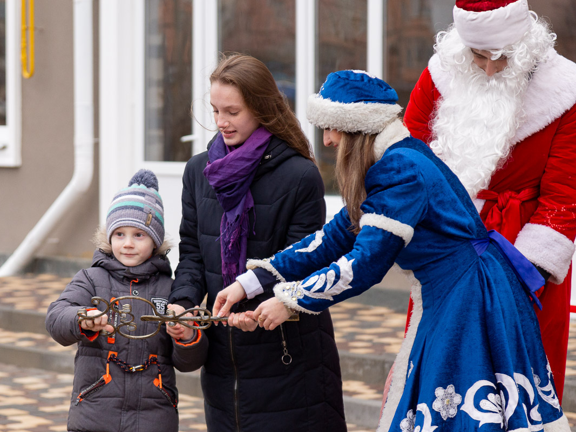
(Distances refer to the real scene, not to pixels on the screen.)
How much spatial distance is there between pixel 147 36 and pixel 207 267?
915 cm

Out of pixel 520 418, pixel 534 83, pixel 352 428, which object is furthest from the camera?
pixel 352 428

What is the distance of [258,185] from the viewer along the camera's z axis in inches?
201

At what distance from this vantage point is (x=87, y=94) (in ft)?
46.8

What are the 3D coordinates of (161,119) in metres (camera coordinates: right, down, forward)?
(-1.21, -0.93, 14.15)

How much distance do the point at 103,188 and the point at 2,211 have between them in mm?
2306

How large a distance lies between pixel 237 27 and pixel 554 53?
8553mm

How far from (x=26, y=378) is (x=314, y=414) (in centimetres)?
548

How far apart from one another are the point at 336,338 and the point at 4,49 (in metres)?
8.06

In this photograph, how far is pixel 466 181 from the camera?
4.82m

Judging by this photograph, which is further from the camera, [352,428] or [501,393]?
[352,428]

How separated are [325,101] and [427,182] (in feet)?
1.36

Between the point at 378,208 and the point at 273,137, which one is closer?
the point at 378,208

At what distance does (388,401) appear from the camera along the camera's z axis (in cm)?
430

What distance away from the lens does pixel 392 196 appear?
395 cm

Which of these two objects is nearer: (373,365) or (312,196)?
(312,196)

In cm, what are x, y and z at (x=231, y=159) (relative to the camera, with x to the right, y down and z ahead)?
(-19, -19, 498)

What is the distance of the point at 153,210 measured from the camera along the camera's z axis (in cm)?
554

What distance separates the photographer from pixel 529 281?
13.9 feet

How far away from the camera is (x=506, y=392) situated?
3.95 metres

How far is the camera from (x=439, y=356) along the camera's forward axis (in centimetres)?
399

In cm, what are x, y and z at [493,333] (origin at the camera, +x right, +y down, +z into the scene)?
(55, 32, 399)

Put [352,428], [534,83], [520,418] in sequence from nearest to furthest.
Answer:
[520,418]
[534,83]
[352,428]
